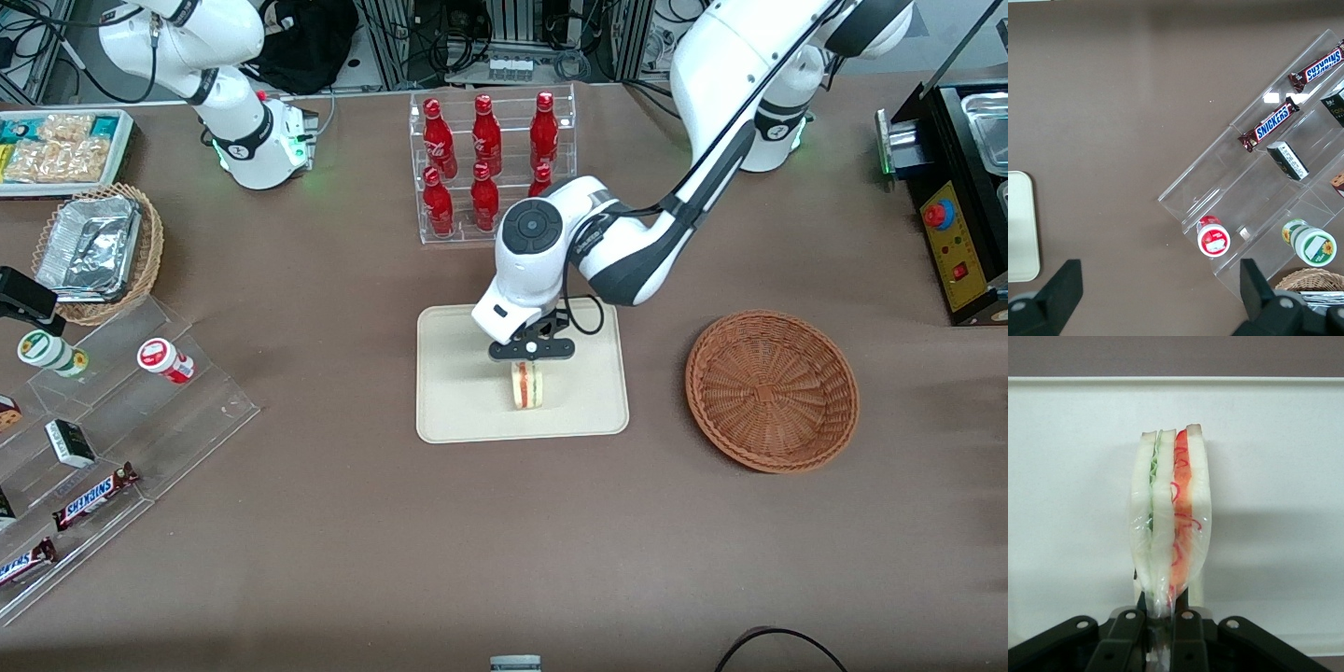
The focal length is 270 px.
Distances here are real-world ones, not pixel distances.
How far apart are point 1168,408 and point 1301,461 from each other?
13.4 cm

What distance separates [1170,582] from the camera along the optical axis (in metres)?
0.132

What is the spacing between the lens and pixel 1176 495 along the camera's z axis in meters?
0.144

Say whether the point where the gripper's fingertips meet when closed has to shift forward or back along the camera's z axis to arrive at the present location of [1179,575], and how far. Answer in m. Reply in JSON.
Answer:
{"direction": "back", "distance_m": 0.030}

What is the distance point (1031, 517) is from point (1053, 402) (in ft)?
0.355

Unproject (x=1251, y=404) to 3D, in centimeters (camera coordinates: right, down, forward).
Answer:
(6.9, -9.1, 24.5)

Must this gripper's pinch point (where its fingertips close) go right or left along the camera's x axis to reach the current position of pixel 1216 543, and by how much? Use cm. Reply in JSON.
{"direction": "right", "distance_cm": 4.5}

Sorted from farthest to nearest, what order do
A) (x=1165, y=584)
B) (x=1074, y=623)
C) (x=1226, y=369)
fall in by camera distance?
(x=1226, y=369) > (x=1165, y=584) > (x=1074, y=623)

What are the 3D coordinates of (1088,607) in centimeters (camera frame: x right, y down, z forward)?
(-8.8, 10.4, 27.6)

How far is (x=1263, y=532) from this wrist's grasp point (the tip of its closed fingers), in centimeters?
13.7

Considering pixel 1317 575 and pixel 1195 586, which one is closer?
pixel 1195 586

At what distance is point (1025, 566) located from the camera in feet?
0.888

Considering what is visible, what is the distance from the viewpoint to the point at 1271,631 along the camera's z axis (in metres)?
0.276

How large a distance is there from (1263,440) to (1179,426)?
79 mm

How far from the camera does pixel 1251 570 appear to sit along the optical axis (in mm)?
267

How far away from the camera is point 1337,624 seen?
27.5 centimetres

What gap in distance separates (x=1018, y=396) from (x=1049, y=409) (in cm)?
2.9

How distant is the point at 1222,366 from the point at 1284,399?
6.4 centimetres

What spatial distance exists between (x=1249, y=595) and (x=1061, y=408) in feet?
0.829

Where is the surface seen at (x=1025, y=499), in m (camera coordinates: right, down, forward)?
(-0.141, -0.004, 0.261)

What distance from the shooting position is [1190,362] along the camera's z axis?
24.2cm

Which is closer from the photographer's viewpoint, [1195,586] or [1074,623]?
[1074,623]

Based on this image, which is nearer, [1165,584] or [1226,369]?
[1165,584]

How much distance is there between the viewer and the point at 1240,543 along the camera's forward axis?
0.865 ft

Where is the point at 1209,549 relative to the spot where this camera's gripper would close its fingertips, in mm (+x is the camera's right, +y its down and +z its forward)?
(38, -10, 102)

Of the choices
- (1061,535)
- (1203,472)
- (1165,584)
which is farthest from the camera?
(1061,535)

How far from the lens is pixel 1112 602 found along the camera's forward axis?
0.275m
